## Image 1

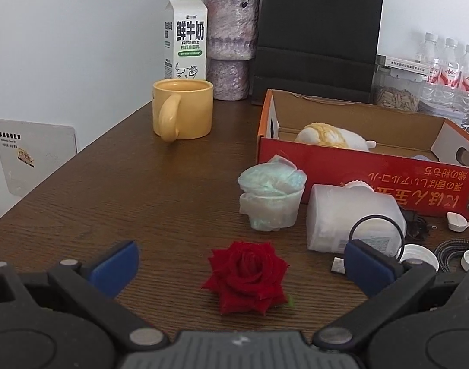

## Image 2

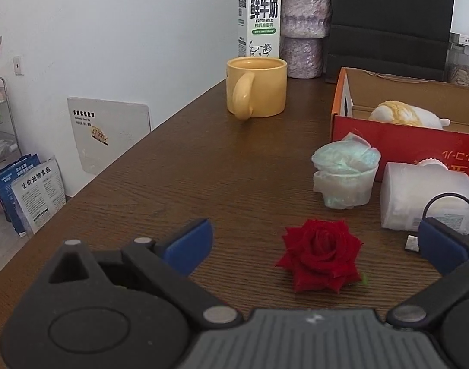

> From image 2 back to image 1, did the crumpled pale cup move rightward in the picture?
No
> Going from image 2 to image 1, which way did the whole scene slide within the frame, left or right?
Left
